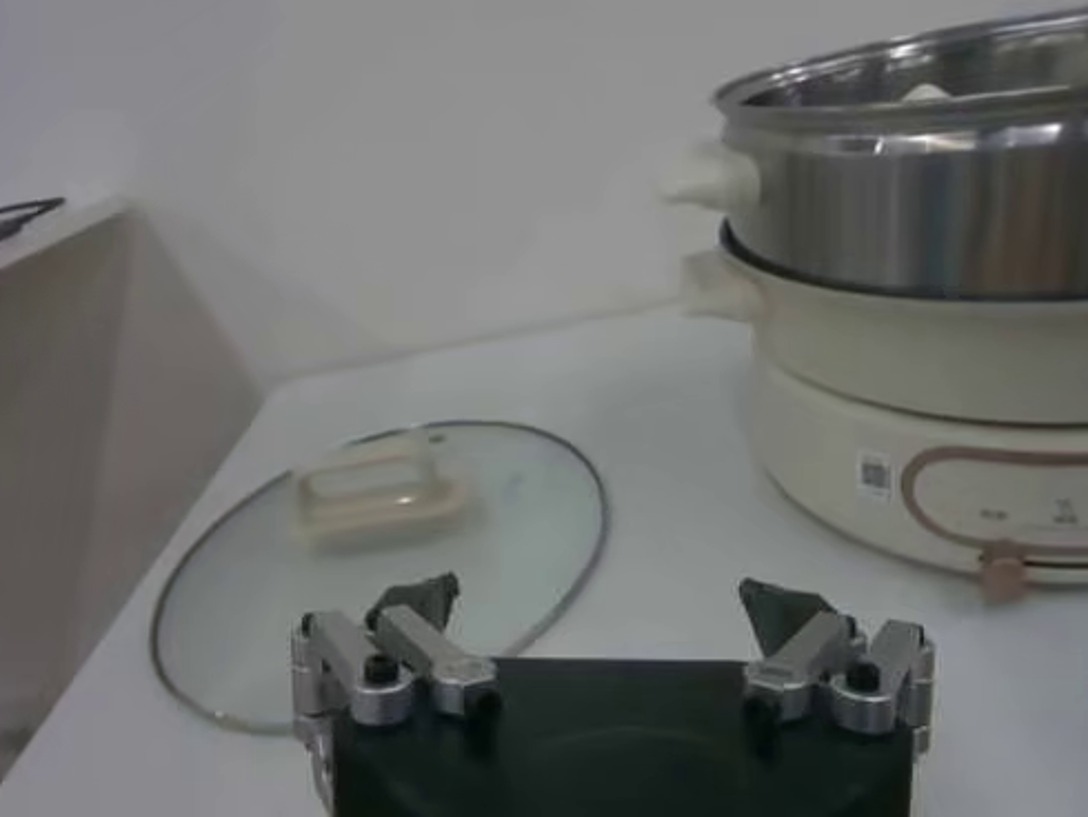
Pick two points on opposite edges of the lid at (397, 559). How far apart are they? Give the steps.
Physical size ~ 28.1 cm
Edges: (151, 644), (602, 490)
Apparent size = sqrt((602 - 151)**2 + (644 - 490)**2) = 477 px
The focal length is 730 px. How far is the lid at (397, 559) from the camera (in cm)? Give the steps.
Depth = focal length * physical size / apparent size = 730 * 28.1 / 477 = 43.0 cm
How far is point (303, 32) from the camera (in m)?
0.610
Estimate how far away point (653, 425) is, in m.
0.533
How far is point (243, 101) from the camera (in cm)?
63.5
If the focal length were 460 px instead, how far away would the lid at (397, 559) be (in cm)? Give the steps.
Depth = focal length * physical size / apparent size = 460 * 28.1 / 477 = 27.1 cm
